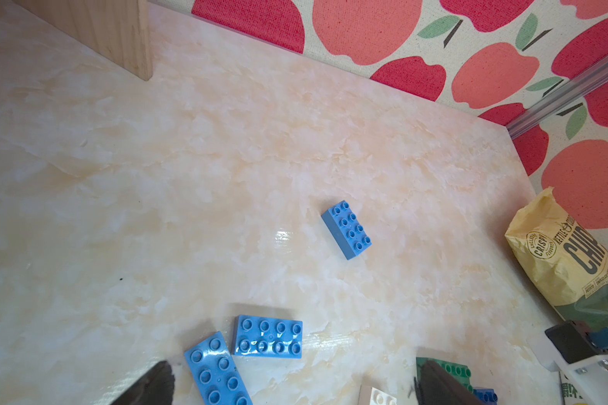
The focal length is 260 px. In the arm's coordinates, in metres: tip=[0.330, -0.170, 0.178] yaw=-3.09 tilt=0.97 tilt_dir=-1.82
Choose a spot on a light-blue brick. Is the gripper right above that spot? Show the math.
Light-blue brick: pixel (217, 381)
Where the gripper would land: (229, 362)
Offset right in the picture ≈ -0.008 m
Offset up in the picture ≈ -0.013 m
Picture right, in the arm's axes = (cos(yaw), sin(yaw)) = (cos(-3.09), sin(-3.09)) = (-0.999, -0.052)
Picture up, in the arm's axes = (-sin(yaw), cos(yaw)) = (0.052, -0.999)
Move = offset right * picture right + offset up * picture up = -0.008 * (-0.999, -0.052) + (-0.013) * (0.052, -0.999) = (0.007, 0.013) m
Target = tip + move = (0.330, -0.170) + (0.007, 0.013) = (0.337, -0.157) m
Distance to move = sqrt(0.007^2 + 0.013^2) = 0.015 m
Lined up (within 0.02 m)? 0.015 < 0.02, so yes
